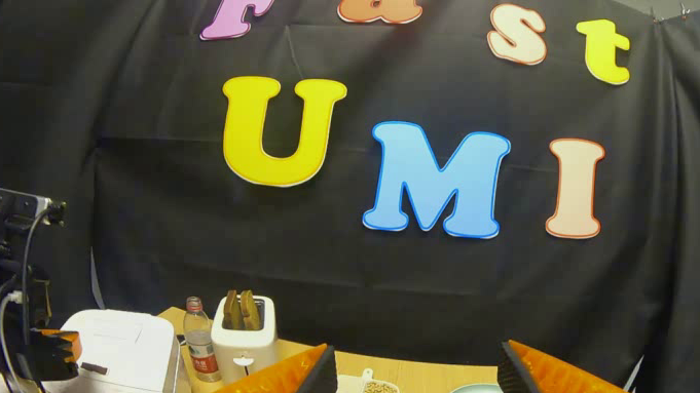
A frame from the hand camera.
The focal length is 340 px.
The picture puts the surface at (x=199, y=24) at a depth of 0.86 metres.
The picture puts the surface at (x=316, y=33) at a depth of 0.81 metres.
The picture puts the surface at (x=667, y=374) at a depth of 0.42 metres.
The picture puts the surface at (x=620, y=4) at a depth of 0.70 metres.
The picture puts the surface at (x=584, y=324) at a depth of 0.69 metres.
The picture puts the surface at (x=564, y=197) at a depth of 0.72 metres.
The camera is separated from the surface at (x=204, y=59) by 0.85 metres.
